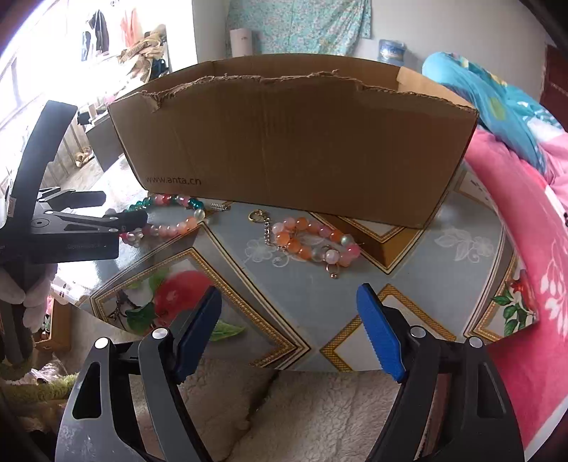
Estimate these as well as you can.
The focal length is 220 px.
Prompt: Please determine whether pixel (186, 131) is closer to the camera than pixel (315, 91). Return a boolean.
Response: False

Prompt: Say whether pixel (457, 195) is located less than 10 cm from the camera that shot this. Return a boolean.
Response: False

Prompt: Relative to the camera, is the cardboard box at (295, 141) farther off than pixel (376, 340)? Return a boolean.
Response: True

